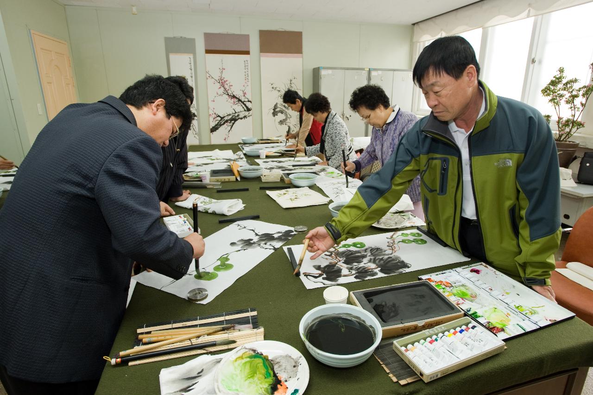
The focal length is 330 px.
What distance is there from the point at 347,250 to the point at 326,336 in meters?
0.55

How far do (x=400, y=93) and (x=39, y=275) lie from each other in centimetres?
682

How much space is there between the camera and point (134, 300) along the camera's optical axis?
39.3 inches

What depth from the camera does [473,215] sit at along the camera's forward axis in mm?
1238

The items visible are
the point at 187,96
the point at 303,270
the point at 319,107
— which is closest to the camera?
the point at 303,270

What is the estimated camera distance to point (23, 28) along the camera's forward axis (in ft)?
13.6

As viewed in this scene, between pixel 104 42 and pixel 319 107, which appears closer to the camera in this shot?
pixel 319 107

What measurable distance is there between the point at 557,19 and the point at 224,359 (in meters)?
5.71

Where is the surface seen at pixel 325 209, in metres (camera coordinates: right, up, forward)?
(0.16, -0.07, 1.79)

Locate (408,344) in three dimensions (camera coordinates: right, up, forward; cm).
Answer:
(26, -33, 74)

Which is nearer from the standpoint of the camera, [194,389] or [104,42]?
[194,389]

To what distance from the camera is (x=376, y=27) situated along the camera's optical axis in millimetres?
6656

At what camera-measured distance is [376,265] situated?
1.16 meters

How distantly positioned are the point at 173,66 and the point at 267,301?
19.5 feet

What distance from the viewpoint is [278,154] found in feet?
11.8

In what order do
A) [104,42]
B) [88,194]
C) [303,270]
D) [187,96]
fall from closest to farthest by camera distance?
[88,194] → [303,270] → [187,96] → [104,42]

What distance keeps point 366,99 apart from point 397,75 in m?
4.49

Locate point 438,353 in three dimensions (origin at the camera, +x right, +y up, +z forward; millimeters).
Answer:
(315, -343, 721)

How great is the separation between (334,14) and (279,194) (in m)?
5.11

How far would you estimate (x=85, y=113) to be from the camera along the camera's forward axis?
0.98m

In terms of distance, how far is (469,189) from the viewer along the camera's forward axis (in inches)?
48.3

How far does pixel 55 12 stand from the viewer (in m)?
4.95
